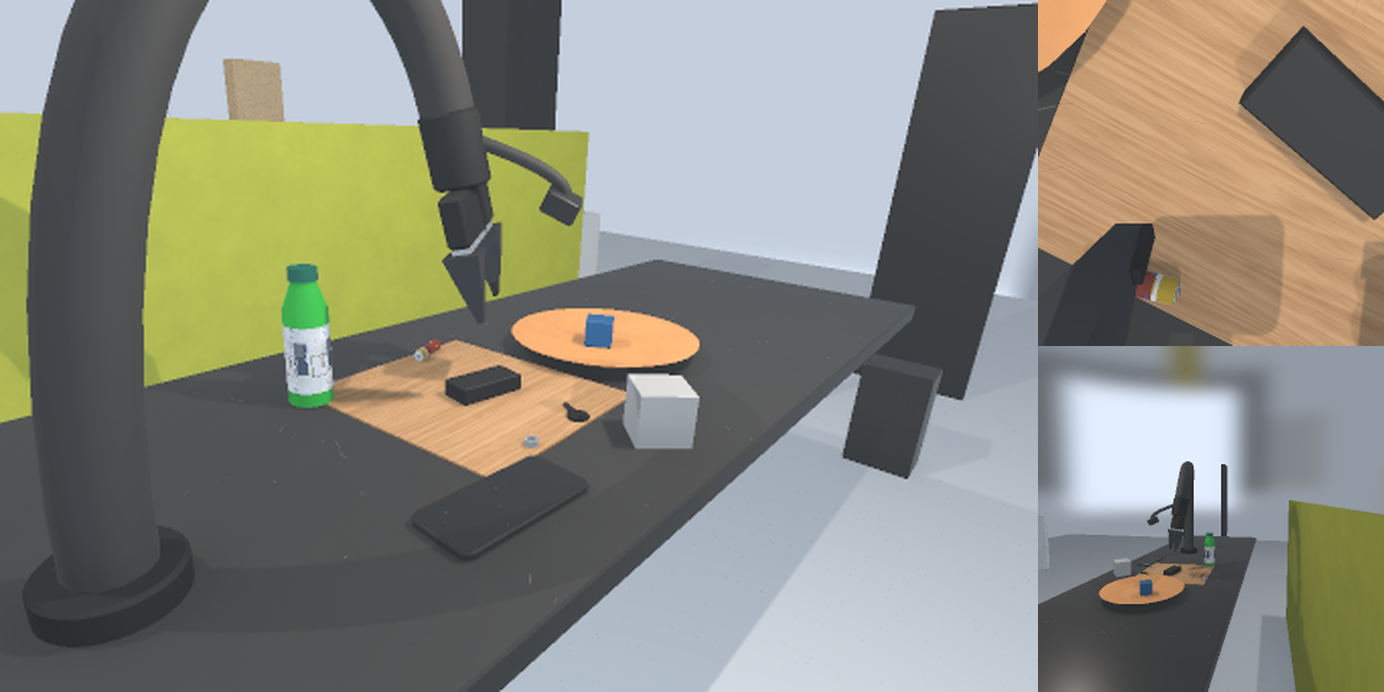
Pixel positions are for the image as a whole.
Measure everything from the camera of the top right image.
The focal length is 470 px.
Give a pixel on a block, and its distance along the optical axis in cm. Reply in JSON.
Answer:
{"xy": [1340, 124], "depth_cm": 18.5}

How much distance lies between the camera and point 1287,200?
0.23 meters

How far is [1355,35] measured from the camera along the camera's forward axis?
187 mm

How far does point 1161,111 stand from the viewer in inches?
8.65

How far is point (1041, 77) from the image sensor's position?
22.7 centimetres

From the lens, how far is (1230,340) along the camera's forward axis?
275mm
